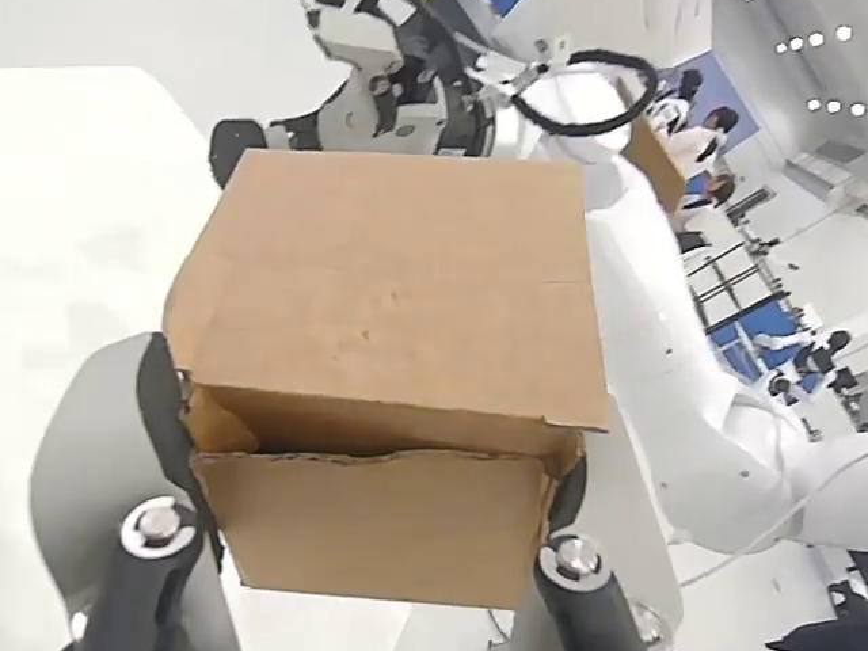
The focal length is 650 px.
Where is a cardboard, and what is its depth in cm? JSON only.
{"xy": [387, 346], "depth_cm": 11.2}
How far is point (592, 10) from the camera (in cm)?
108.8
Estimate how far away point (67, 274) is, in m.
0.50
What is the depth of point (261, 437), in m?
0.12
